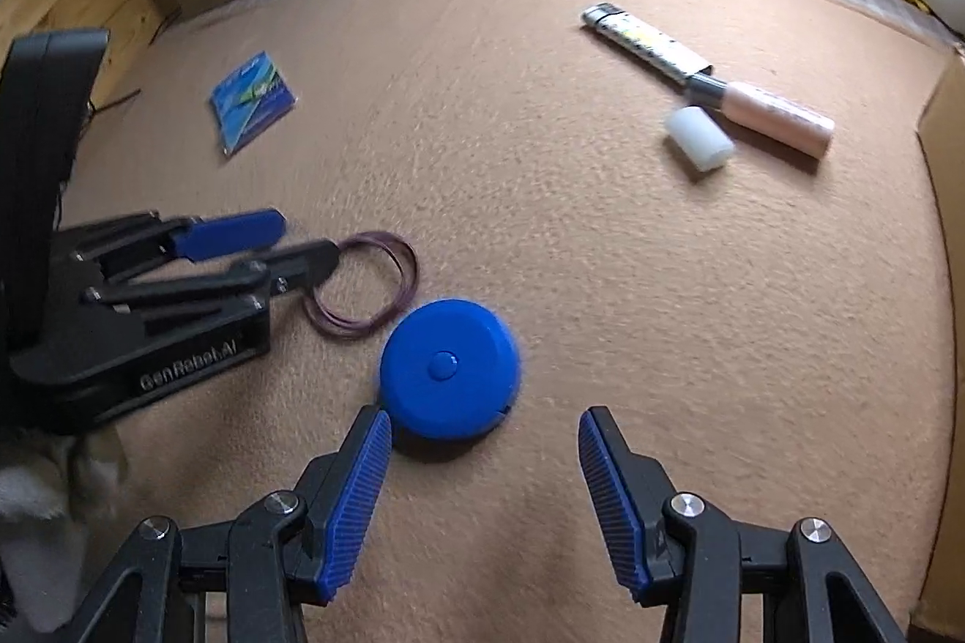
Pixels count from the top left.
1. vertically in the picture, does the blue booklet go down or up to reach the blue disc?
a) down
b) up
a)
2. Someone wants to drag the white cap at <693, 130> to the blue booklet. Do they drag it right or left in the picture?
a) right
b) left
b)
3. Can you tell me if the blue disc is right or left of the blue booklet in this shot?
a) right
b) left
a)
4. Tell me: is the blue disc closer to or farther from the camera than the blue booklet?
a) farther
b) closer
b)
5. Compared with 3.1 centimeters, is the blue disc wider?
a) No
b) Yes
b)
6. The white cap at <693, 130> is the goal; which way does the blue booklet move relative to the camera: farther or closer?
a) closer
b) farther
a)
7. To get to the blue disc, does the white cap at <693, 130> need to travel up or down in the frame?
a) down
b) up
a)
